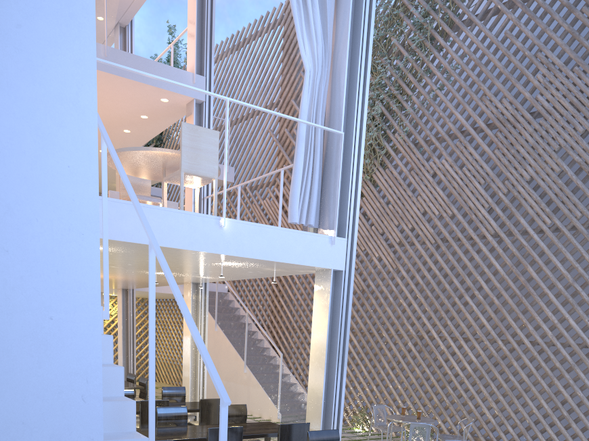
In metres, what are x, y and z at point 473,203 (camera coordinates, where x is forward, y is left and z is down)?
(4.70, -1.37, -0.10)

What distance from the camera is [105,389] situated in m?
1.65

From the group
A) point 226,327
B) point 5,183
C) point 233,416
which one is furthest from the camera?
point 226,327

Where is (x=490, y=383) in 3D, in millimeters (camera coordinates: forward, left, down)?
(4187, -1510, 1169)

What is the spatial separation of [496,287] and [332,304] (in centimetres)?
173

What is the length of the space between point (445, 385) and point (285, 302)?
2370 mm

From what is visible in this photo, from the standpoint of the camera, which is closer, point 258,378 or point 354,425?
point 354,425

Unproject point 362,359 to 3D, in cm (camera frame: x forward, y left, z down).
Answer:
(530, -66, 124)

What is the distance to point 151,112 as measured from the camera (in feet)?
17.3

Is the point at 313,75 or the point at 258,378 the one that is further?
the point at 258,378

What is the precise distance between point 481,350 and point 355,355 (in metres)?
1.33

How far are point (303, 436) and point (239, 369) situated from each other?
10.0ft

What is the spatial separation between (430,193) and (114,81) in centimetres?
253

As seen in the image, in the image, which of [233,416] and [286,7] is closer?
[233,416]

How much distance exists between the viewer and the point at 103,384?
165cm

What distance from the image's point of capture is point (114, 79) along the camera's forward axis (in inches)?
184

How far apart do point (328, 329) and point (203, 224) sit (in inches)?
34.4

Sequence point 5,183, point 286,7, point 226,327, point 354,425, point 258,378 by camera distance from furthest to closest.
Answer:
point 286,7 → point 226,327 → point 258,378 → point 354,425 → point 5,183

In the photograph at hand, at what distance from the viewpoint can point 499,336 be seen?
14.1 feet

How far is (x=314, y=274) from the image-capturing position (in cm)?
593

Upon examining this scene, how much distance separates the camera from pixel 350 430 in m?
4.94

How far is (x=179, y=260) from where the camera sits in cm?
315

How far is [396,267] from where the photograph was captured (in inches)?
203
